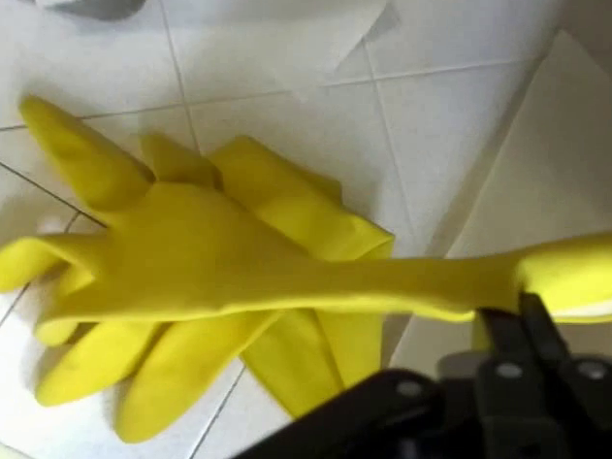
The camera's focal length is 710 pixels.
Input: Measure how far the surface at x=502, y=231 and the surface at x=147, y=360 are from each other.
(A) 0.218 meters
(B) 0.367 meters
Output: A
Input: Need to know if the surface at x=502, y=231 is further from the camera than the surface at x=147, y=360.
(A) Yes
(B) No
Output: A
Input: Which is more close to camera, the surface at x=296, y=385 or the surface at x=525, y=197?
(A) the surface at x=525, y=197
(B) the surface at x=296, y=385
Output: B
